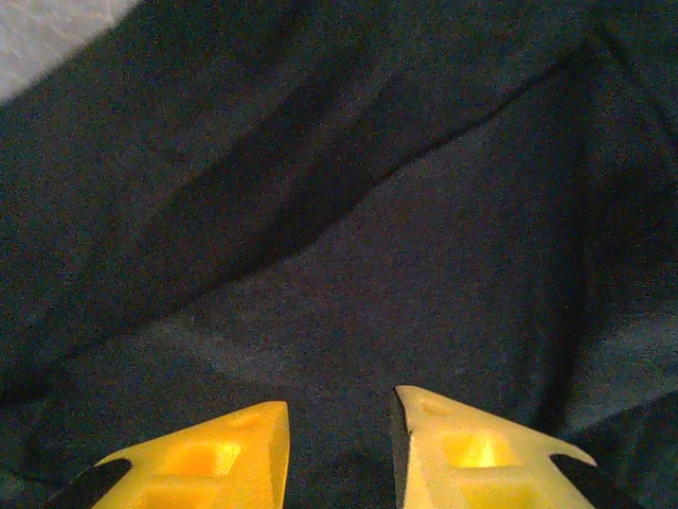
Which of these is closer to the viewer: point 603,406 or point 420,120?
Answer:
Point 420,120
